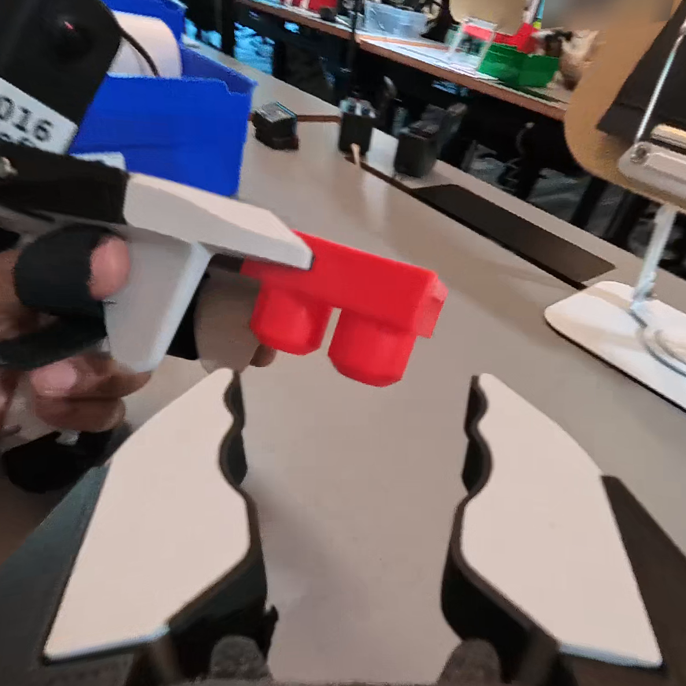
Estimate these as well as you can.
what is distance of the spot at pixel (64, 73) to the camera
0.214 m
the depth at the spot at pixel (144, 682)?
0.057 m
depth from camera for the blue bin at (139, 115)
0.400 m
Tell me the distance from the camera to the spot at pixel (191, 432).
0.100 m
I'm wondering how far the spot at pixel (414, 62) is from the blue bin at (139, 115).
1.868 m
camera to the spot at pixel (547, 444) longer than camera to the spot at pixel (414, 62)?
nope
